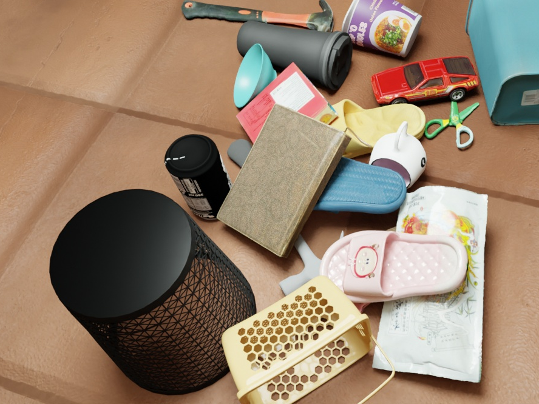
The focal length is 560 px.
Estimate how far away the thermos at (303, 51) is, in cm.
105.7
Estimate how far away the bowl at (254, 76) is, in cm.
103.6
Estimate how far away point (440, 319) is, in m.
0.766
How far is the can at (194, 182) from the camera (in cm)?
88.0
